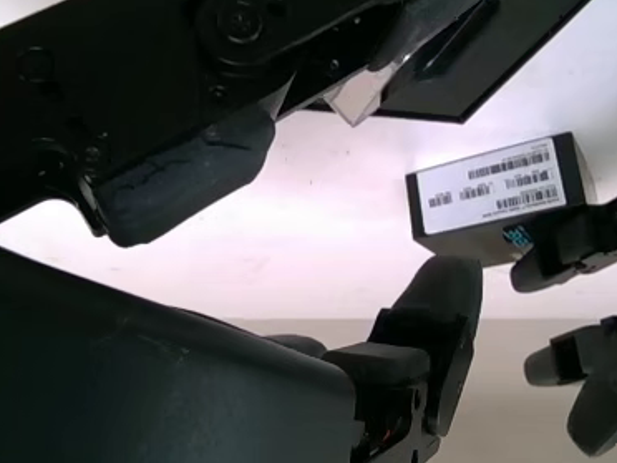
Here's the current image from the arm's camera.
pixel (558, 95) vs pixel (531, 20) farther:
pixel (558, 95)
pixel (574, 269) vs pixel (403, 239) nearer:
pixel (574, 269)
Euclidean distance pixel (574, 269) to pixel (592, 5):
0.155 m
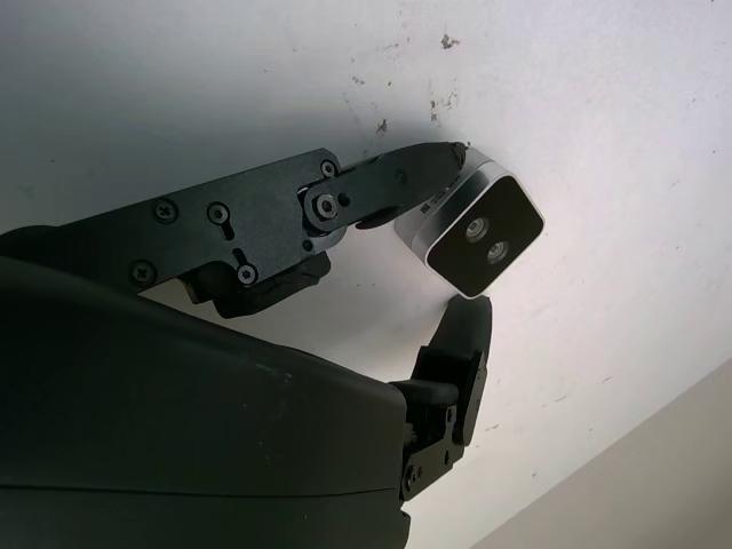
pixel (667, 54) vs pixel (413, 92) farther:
pixel (667, 54)
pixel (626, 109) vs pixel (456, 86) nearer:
pixel (456, 86)
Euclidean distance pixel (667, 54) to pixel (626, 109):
0.022 m
